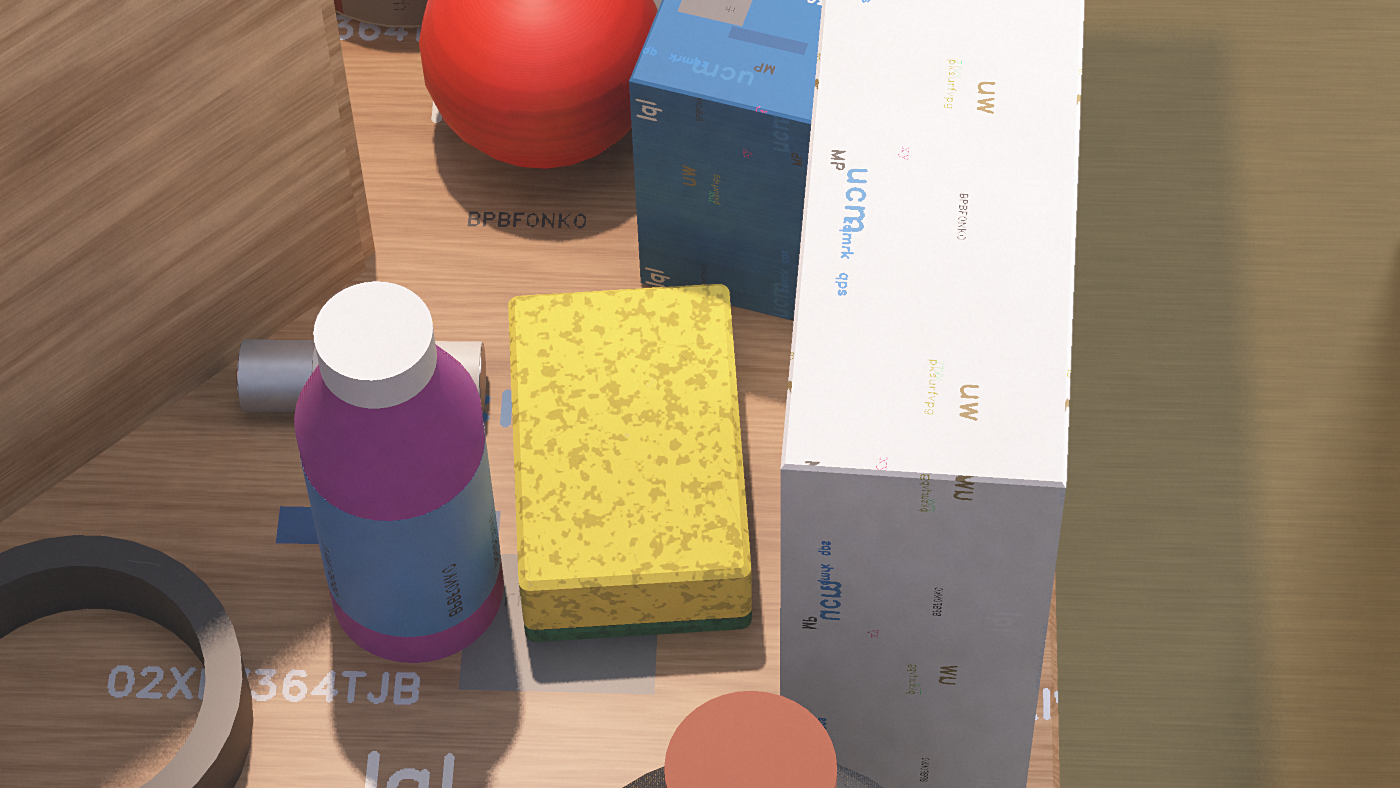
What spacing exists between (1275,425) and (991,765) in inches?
47.30

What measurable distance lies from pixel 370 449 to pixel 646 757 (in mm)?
128

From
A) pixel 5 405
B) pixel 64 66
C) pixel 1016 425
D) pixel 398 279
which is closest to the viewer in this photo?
pixel 1016 425

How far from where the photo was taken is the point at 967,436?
652 millimetres

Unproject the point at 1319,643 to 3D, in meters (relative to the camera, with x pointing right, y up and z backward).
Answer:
(0.327, -0.132, -1.840)

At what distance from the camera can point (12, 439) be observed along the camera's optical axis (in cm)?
97.6

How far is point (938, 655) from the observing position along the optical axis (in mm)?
704

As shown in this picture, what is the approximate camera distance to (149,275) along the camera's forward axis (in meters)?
0.969

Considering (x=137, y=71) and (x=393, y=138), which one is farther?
(x=393, y=138)

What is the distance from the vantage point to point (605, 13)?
101.9cm

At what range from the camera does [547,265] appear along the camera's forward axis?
1.045 metres

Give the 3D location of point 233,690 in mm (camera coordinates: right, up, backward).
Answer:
(-126, -80, -941)

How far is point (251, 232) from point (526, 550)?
12.5cm

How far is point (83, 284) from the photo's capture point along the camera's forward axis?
950 mm

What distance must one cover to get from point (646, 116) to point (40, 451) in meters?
0.197

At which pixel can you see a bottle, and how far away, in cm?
(398,479), 89.4 cm

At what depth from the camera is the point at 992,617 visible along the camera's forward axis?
0.689 metres

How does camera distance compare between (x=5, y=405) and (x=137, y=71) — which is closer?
(x=137, y=71)
